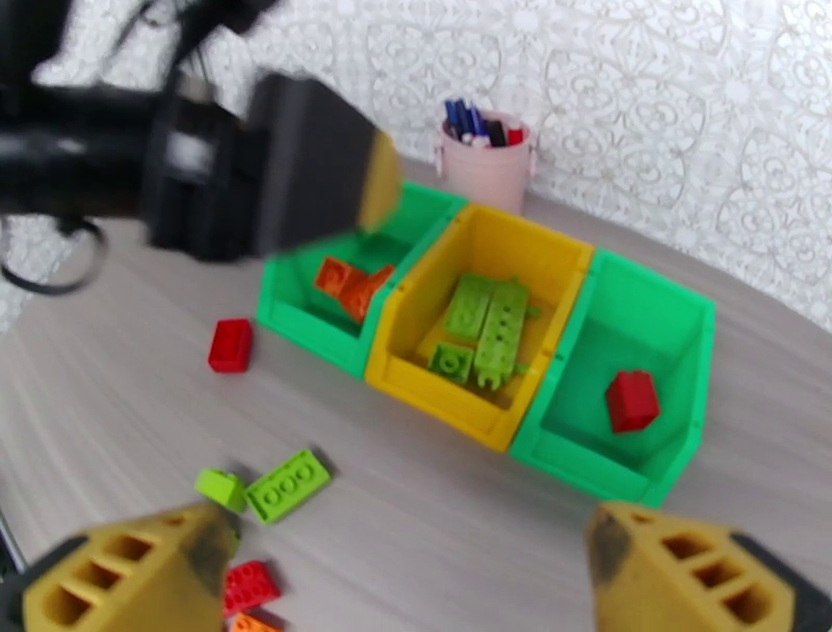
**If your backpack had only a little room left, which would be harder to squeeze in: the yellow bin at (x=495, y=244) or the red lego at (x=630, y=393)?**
The yellow bin.

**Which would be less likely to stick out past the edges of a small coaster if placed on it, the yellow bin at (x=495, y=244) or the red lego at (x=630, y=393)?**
The red lego.

